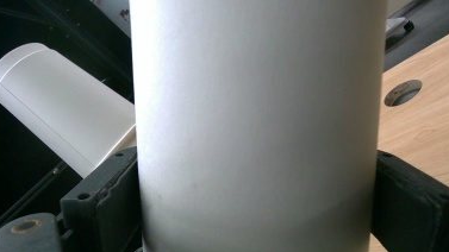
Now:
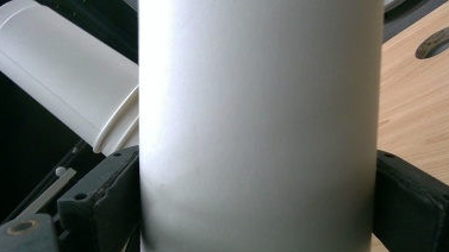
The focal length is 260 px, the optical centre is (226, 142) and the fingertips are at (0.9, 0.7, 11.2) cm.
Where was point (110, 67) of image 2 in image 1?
[109, 107]
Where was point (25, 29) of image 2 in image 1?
[33, 70]
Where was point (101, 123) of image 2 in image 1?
[97, 159]
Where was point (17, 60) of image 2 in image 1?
[21, 98]
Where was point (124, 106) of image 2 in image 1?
[120, 144]
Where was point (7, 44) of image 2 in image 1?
[14, 84]
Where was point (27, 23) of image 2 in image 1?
[35, 65]
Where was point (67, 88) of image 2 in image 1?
[67, 126]
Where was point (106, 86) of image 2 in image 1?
[103, 124]
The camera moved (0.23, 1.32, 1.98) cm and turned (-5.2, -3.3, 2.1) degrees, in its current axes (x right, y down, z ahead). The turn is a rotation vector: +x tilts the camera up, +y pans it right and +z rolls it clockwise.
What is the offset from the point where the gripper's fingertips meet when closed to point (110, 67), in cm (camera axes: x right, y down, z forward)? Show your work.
Match in image 1: (109, 107)
Lens distortion: small
Without the rotation = (109, 107) rotated by (5.2, 3.3, -2.1) degrees = (123, 88)
Disparity in y = 88 − 67 = 21 px
Pixels from centre = 88 − 142 = -54 px
Depth = (focal length × move down − pixels from centre × move ahead) / disparity = (260 × 1.32 − (-54) × 1.98) / 21 = (343.2 − (-106.92)) / 21 = 450.12 / 21 = 21.4 cm
Right of the camera ≈ -9.7 cm
Down from the camera ≈ -6.3 cm
From the fingertips = (right, down, depth) − fingertips = (-9.7, -6.3, 21.4) − (0.9, 0.7, 11.2) = (-10.6, -7.0, 10.2) cm
Between the fingers? no
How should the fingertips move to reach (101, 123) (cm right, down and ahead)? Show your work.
Match in image 1: (97, 159)
Lens distortion: small
Without the rotation = (97, 159) rotated by (5.2, 3.3, -2.1) degrees = (116, 140)
Disparity in y = 140 − 123 = 17 px
Pixels from centre = 140 − 142 = -2 px
Depth = (focal length × move down − pixels from centre × move ahead) / disparity = (260 × 1.32 − (-2) × 1.98) / 17 = (343.2 − (-3.96)) / 17 = 347.16 / 17 = 20.4 cm
Right of the camera = (x − centre x) × depth / focal length = (101 − 226) × 20.4 / 260 = -9.8 cm
Down from the camera = (y − centre y) × depth / focal length = (123 − 142) × 20.4 / 260 = -1.5 cm
From the fingertips = (right, down, depth) − fingertips = (-9.8, -1.5, 20.4) − (0.9, 0.7, 11.2) = (-10.7, -2.2, 9.2) cm
Between the fingers? no
